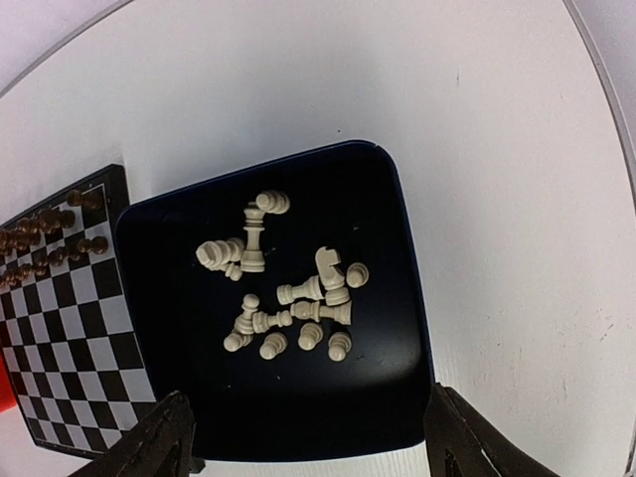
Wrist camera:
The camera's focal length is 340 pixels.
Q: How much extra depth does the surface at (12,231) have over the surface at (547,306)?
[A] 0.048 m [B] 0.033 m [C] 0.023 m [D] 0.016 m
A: [B]
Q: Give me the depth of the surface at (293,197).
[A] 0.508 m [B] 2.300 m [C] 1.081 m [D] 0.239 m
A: [D]
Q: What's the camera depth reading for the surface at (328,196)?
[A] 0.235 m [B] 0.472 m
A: [A]
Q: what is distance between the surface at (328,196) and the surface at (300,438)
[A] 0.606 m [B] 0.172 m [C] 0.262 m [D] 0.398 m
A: [B]
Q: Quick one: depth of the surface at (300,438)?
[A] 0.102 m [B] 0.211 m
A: [B]
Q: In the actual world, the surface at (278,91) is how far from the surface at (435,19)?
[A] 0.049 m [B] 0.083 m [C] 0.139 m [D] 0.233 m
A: [C]
